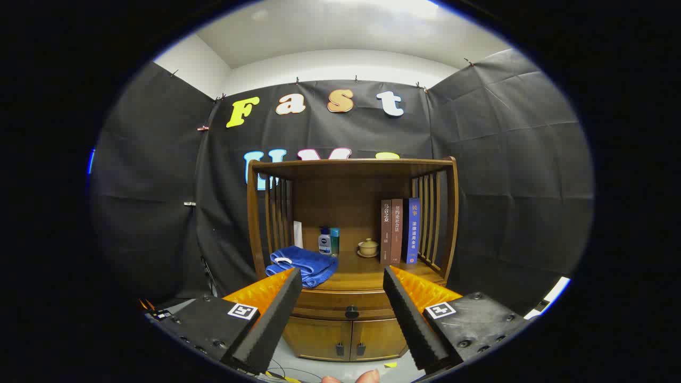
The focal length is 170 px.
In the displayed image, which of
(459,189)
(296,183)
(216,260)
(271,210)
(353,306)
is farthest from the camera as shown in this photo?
(216,260)

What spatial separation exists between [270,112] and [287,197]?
88.2cm

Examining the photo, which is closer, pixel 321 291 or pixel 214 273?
pixel 321 291

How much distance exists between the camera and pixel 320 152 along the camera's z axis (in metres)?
1.073

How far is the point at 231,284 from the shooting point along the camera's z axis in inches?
40.80

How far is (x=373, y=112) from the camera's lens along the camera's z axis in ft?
3.567

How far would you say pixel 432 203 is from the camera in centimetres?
53.1

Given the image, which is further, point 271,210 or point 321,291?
point 271,210

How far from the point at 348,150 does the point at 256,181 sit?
755 millimetres

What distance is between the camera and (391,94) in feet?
3.581

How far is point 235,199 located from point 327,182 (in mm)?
749

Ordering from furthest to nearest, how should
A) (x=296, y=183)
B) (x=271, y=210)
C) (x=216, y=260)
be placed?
(x=216, y=260) > (x=296, y=183) > (x=271, y=210)

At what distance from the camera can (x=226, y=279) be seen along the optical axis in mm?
1031

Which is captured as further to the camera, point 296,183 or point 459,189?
point 459,189

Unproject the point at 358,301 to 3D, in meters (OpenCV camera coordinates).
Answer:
(0.038, 0.317, 0.391)

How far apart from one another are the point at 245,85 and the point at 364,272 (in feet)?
6.141

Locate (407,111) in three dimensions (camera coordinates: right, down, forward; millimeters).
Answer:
(473, -742, 1087)

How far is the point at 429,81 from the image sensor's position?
3.614ft

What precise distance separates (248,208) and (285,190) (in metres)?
0.275

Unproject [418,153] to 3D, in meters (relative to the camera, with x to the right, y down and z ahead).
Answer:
(0.502, -0.348, 1.072)

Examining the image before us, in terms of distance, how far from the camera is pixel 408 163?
0.408 m

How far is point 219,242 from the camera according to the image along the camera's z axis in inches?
41.71

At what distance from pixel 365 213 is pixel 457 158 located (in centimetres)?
74.9
